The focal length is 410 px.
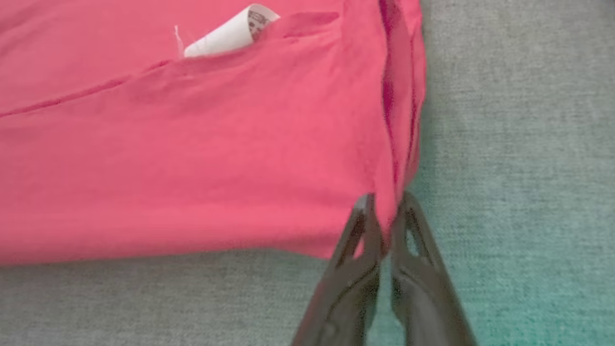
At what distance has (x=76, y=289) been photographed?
0.148m

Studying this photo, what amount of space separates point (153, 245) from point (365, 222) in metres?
0.074

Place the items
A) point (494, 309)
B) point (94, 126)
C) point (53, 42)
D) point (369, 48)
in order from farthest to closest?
point (53, 42), point (94, 126), point (369, 48), point (494, 309)

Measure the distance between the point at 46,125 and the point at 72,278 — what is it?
61mm

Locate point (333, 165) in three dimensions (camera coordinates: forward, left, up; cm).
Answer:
(12.1, -0.8, 0.2)

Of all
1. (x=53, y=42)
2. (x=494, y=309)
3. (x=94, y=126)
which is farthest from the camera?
(x=53, y=42)

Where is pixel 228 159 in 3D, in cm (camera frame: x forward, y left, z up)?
(13.8, 2.5, 0.4)

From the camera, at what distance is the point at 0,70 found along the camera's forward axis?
0.680 feet

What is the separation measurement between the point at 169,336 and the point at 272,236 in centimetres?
4.4

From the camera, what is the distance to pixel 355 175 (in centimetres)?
11.6

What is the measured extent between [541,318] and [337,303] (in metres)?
0.062

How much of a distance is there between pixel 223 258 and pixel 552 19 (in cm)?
14.2

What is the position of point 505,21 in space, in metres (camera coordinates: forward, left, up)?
(0.142, -0.073, 0.057)

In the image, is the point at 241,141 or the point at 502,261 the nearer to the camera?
the point at 502,261

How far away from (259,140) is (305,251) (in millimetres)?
40

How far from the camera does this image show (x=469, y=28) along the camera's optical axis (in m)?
0.145

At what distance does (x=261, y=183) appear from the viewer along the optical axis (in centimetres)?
13.0

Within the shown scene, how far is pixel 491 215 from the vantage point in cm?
11.3

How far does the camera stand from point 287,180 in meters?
0.126

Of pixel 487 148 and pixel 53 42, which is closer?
pixel 487 148

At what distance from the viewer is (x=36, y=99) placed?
186 millimetres

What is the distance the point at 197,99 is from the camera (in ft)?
0.508

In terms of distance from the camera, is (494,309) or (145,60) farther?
(145,60)
